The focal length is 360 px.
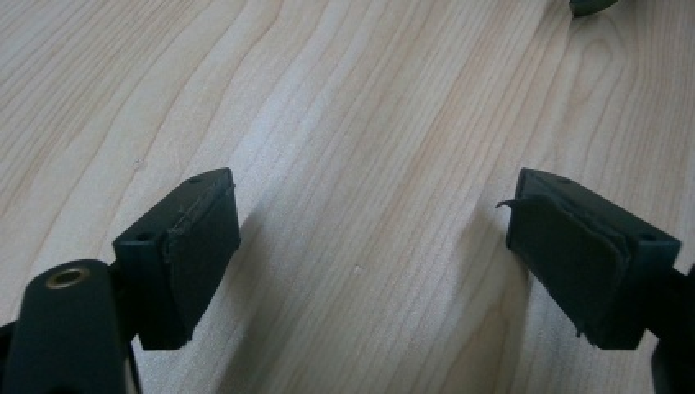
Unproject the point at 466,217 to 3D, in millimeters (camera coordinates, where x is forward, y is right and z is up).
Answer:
(104, 35, -6)

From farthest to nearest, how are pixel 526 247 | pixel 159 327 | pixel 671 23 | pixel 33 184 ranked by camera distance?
1. pixel 671 23
2. pixel 33 184
3. pixel 526 247
4. pixel 159 327

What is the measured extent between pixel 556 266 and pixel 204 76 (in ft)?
0.40

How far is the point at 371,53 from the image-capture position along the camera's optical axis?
12.7 centimetres

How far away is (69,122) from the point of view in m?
0.12

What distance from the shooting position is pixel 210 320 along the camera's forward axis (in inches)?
3.69

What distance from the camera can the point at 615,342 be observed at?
2.53 inches

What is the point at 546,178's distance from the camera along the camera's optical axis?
8.2 cm

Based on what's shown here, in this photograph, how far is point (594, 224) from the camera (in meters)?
0.07

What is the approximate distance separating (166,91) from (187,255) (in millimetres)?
80

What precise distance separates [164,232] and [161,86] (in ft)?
0.27

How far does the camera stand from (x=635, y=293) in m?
0.06

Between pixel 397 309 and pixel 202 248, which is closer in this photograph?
pixel 202 248

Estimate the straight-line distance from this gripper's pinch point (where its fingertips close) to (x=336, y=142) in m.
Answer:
0.02

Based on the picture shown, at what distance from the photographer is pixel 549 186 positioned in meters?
0.08

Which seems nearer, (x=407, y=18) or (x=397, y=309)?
(x=397, y=309)

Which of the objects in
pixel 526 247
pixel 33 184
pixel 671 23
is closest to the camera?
pixel 526 247

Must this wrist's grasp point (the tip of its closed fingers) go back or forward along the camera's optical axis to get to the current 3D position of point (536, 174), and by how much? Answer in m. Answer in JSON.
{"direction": "back", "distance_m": 0.028}

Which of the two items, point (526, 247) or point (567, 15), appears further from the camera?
point (567, 15)

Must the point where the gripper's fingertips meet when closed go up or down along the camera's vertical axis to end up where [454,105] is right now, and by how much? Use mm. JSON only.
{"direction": "up", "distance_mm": 32}

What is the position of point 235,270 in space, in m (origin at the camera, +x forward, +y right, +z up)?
(0.099, -0.031, -0.020)

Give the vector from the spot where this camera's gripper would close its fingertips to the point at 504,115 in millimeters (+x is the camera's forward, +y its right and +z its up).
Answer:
(5, 42, 29)

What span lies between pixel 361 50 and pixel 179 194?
84 mm

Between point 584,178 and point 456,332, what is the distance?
6.2 centimetres

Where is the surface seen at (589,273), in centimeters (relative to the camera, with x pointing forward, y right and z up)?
(6.6, 4.5, -1.4)

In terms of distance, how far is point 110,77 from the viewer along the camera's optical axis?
0.406ft
